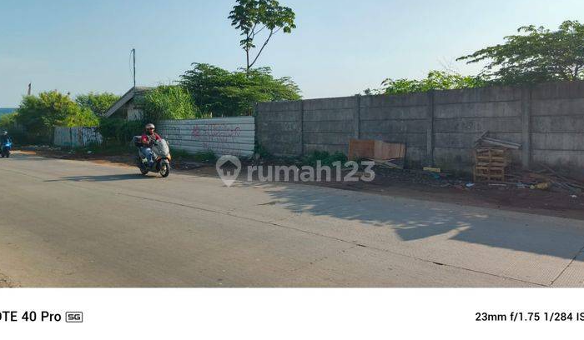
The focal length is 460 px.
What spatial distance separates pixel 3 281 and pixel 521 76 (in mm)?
10547

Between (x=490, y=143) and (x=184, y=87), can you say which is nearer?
(x=490, y=143)

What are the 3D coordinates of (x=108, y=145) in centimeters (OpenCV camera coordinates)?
(-1052, -141, 2619)

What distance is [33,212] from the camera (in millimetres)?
8189

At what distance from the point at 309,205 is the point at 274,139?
825 centimetres

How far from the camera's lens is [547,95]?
10149 millimetres

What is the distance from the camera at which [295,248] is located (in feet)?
18.5

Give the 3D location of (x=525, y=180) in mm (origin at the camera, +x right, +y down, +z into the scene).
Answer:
(5264, 235, 10266)

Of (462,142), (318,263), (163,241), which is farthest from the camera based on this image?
(462,142)

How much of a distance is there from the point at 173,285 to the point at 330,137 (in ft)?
35.4

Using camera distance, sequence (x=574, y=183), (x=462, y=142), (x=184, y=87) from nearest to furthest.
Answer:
(x=574, y=183) < (x=462, y=142) < (x=184, y=87)

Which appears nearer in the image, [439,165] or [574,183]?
[574,183]

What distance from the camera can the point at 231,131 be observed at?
18.2 metres

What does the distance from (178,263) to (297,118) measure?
11.2 m

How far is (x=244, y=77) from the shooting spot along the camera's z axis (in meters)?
27.2

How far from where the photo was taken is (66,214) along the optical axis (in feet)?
25.9

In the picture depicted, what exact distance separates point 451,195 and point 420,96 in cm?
373

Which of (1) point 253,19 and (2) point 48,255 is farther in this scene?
(1) point 253,19

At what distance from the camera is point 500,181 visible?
10.6 metres

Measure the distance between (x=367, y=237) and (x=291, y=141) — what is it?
10065 millimetres

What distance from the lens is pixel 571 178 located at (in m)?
9.82

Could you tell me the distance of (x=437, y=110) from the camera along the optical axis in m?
12.1

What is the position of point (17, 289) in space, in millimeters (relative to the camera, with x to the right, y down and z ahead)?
(-2649, 1154, 4416)
